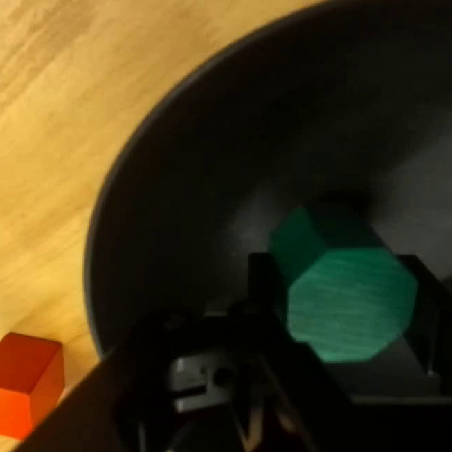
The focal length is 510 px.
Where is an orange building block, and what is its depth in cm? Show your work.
Position in the image: (16, 387)
Edges: (6, 436), (26, 335)
Apparent size = √((26 - 6)² + (436 - 335)²) = 103 px
Real size ≈ 4.5 cm
Depth = focal length · real size / apparent size = 510 · 4.5 / 103 = 22.3 cm
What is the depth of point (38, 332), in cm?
24.2
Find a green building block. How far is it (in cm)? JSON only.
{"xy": [351, 303], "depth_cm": 13.9}
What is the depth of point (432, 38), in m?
0.131
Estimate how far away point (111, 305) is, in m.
0.145
